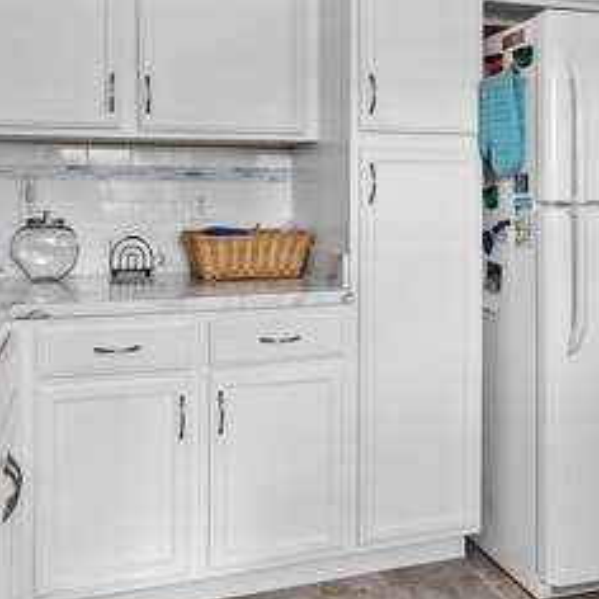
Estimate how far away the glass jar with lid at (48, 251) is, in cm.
253.7
